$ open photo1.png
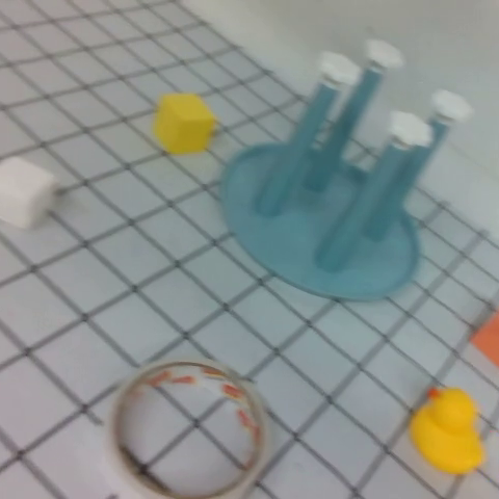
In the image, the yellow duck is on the right.
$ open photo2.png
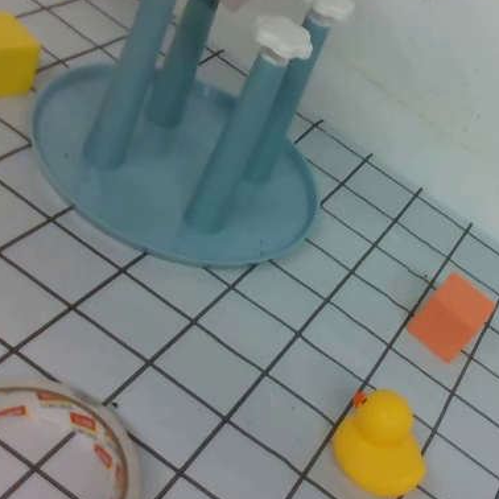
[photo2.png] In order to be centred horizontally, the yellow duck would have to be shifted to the left.
